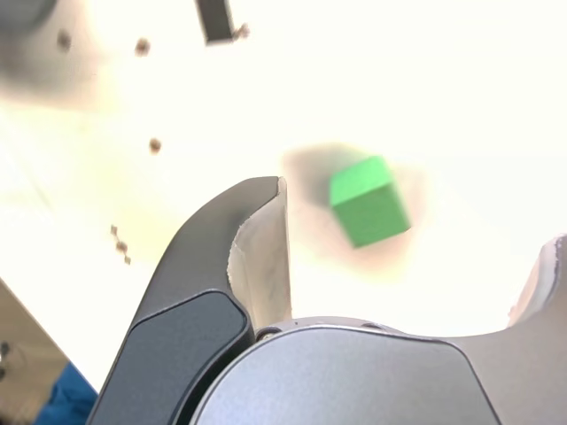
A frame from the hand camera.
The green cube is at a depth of 0.215 metres.
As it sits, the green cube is 0.041 metres tall.
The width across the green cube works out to 0.040 metres.
